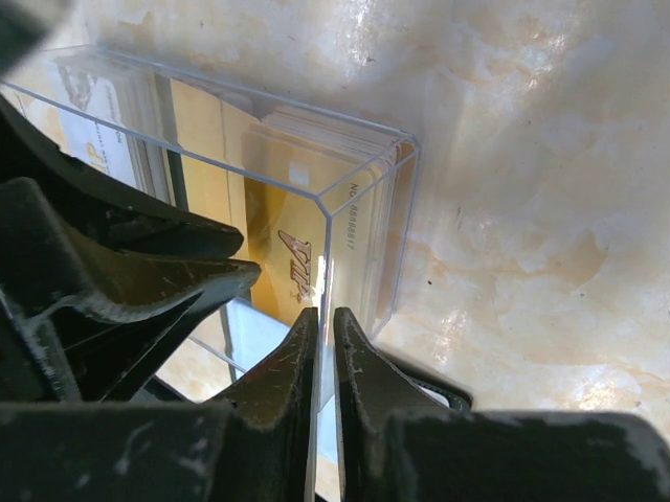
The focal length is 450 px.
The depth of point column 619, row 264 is 14.4 centimeters.
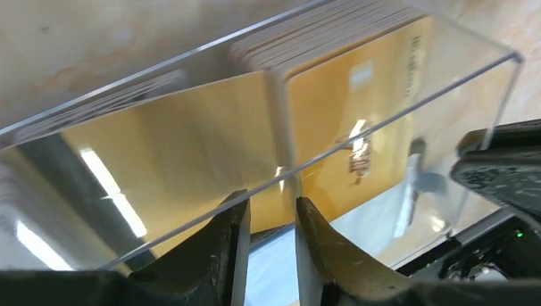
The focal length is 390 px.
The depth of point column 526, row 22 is 20.9 centimeters.
